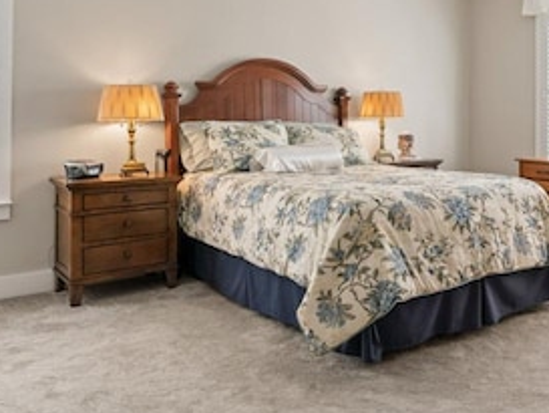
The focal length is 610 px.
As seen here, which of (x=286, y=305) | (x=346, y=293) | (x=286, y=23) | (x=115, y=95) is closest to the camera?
(x=346, y=293)

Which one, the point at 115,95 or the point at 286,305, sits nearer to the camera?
the point at 286,305

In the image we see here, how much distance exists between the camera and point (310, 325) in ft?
8.99

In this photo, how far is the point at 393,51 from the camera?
547cm

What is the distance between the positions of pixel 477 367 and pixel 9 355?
2.13 metres

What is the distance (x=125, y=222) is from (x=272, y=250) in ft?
3.84

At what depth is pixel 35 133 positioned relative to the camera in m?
4.02

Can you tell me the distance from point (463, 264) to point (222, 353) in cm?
122

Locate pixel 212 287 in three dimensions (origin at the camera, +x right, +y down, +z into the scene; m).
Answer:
(-0.38, 0.50, 4.11)

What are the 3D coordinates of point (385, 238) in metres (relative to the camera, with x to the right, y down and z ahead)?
(0.51, 0.14, 2.77)

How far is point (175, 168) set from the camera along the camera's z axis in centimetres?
442

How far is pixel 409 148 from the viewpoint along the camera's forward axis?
5.42 metres

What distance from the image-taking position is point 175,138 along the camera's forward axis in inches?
172

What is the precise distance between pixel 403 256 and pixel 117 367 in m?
1.36

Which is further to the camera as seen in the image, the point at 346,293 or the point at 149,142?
the point at 149,142

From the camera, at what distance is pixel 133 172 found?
4.10m

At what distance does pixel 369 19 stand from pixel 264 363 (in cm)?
349

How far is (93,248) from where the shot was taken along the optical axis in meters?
3.86

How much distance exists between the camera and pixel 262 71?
4.73 meters

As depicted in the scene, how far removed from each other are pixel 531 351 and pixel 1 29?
3.48 m

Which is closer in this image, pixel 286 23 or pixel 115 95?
pixel 115 95

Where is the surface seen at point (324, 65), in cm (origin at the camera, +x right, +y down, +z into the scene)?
(44, -121, 510)

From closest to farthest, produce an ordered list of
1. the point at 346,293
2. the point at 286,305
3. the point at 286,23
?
the point at 346,293 < the point at 286,305 < the point at 286,23
